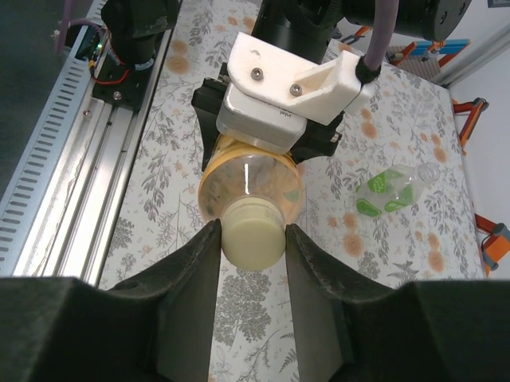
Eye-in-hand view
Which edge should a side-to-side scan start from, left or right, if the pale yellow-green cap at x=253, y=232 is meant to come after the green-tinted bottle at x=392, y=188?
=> right
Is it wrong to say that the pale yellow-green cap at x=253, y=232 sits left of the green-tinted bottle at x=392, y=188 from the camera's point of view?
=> no
